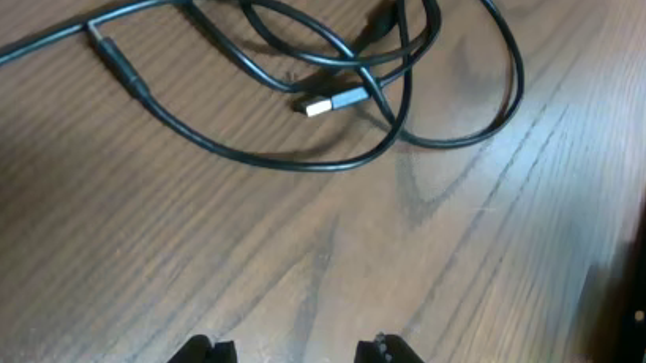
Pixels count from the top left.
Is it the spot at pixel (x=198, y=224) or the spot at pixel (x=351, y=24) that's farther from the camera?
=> spot at pixel (x=351, y=24)
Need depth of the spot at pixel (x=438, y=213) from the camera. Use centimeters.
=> 27.4
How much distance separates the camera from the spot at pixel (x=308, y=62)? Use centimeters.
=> 24.0
